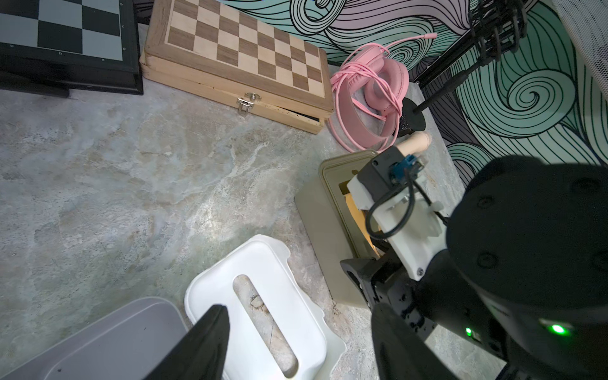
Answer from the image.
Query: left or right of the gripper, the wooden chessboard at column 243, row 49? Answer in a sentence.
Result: In this image, the wooden chessboard at column 243, row 49 sits on the gripper's left.
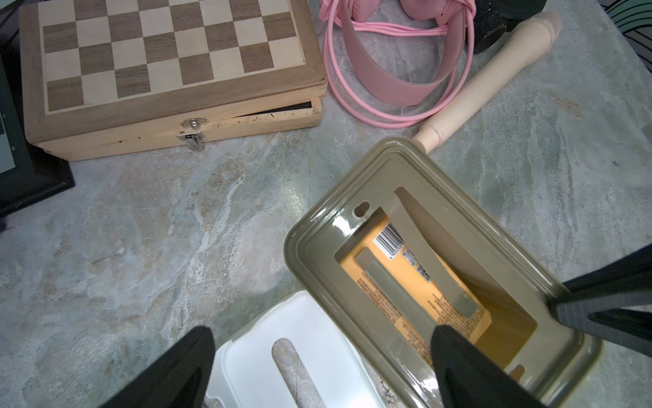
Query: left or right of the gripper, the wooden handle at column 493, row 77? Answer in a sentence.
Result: In this image, the wooden handle at column 493, row 77 sits on the gripper's right.
